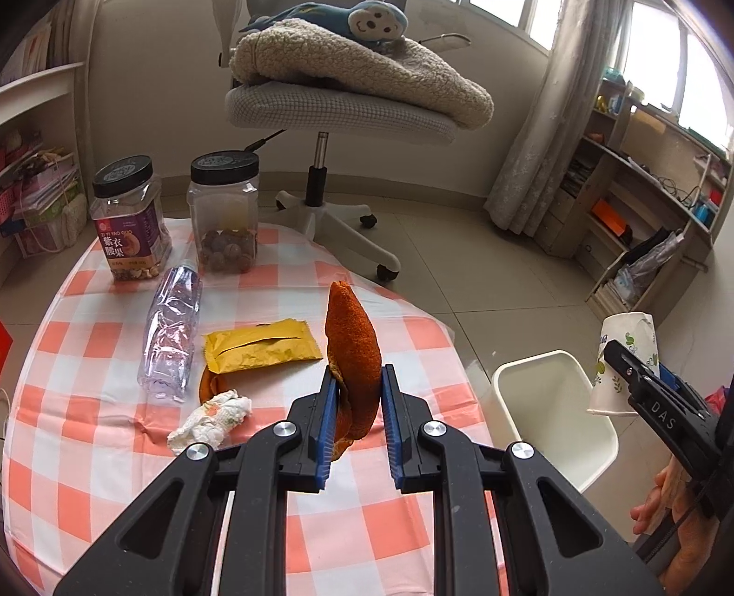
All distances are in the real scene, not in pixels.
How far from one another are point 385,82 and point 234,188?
1.048 feet

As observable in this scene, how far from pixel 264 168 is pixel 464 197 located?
1031 millimetres

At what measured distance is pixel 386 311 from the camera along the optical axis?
39.1 centimetres

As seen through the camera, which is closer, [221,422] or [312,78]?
[221,422]

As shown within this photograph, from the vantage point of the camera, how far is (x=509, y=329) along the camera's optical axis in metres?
0.84

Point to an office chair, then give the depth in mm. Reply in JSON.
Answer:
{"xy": [338, 114], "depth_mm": 381}

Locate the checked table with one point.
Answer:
(87, 462)

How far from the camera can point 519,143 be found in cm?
109.2

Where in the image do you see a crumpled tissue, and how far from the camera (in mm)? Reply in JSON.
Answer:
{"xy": [212, 420], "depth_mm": 206}

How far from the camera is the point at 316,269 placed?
0.42 m

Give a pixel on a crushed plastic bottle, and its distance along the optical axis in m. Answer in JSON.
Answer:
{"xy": [173, 332], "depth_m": 0.249}

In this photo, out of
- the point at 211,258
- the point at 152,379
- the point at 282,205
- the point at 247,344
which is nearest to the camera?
the point at 152,379

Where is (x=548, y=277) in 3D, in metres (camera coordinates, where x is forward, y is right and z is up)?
(1.178, 0.871, 0.103)

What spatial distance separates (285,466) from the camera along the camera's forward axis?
2.56 inches

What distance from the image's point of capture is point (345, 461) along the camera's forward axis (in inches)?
9.39

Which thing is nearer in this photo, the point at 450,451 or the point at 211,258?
the point at 450,451

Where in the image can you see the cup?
(614, 390)

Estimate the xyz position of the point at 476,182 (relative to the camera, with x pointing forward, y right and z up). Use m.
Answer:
(1.395, 0.597, 0.630)

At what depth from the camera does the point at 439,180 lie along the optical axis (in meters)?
1.36

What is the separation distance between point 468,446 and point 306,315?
30.8 centimetres

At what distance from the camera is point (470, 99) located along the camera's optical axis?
465mm

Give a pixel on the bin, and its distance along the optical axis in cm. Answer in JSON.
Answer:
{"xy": [552, 406], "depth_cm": 43.3}

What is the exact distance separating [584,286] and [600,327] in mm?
332
